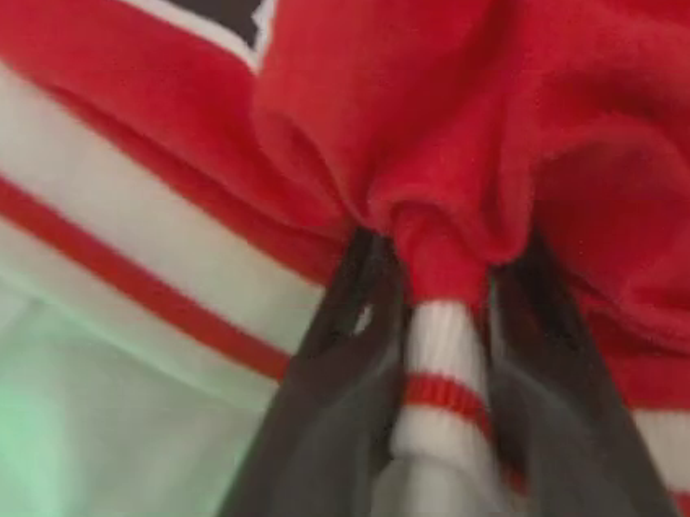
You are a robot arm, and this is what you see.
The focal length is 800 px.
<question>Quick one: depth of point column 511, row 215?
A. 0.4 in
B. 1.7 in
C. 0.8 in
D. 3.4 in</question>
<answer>D</answer>
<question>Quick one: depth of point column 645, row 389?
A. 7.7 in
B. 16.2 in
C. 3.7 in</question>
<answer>C</answer>
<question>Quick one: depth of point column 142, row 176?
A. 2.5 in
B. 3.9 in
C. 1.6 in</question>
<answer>B</answer>
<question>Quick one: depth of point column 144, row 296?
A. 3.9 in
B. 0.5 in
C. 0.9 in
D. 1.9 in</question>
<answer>A</answer>
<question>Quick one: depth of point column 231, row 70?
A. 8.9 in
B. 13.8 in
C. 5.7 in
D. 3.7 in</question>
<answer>D</answer>
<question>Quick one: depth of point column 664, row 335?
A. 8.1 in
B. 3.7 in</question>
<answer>B</answer>
